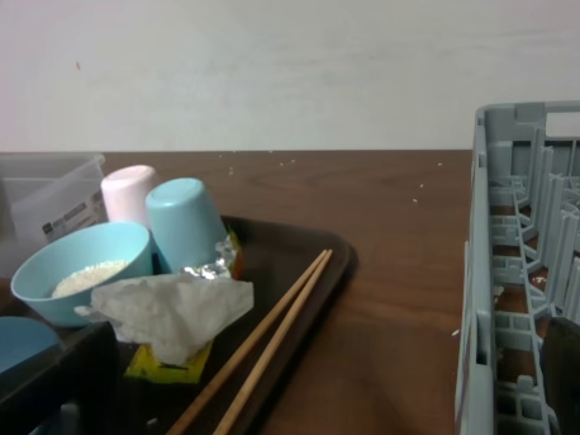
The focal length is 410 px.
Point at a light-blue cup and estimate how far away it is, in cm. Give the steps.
Pixel: (189, 231)
Opposite edges: (152, 232), (218, 214)
Apparent span = sqrt((218 - 152)^2 + (232 - 214)^2) = 68 px
True span: about 6.4 cm
Depth = focal length * true span / apparent span = 410 * 6.4 / 68 = 38.6 cm
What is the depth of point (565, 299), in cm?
28.8
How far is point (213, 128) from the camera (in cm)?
69.5
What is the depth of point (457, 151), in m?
0.58
